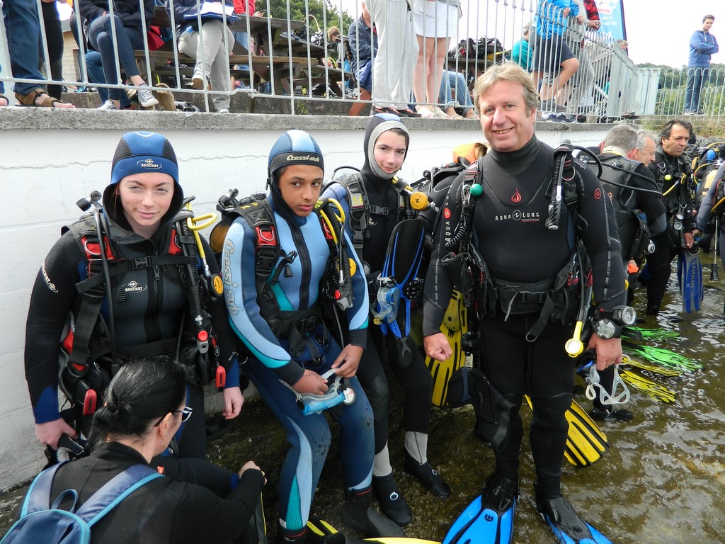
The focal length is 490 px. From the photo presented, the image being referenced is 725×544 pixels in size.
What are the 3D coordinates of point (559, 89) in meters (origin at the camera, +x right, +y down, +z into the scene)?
(2.92, -2.70, 7.22)

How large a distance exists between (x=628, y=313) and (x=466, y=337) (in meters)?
0.84

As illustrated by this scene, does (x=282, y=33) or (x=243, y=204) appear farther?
(x=282, y=33)

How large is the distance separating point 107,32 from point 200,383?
2.59 m

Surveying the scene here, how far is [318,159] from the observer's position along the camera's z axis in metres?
2.33

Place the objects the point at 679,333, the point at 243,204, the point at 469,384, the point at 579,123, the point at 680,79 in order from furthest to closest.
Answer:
1. the point at 680,79
2. the point at 579,123
3. the point at 679,333
4. the point at 469,384
5. the point at 243,204

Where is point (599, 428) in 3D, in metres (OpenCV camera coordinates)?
(1.69, 1.12, 3.48)

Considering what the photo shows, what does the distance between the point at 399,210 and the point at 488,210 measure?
649 millimetres

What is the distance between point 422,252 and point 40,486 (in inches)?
84.7

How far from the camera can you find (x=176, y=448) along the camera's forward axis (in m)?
2.03

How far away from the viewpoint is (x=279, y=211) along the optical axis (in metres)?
2.36

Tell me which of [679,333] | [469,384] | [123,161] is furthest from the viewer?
[679,333]

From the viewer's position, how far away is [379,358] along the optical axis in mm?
2830

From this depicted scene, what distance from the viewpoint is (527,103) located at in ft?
7.67

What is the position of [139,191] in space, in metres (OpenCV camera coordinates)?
(-0.89, -0.32, 1.95)

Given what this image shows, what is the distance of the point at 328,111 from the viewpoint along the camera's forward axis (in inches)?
177

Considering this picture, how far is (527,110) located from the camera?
2.35 meters

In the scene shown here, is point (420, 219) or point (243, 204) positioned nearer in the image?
point (243, 204)

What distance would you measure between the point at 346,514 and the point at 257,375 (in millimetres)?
926

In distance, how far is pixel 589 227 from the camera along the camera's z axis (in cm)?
235

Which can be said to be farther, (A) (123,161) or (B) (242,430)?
(B) (242,430)

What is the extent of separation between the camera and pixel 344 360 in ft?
8.14

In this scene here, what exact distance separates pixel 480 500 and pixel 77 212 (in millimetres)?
2639
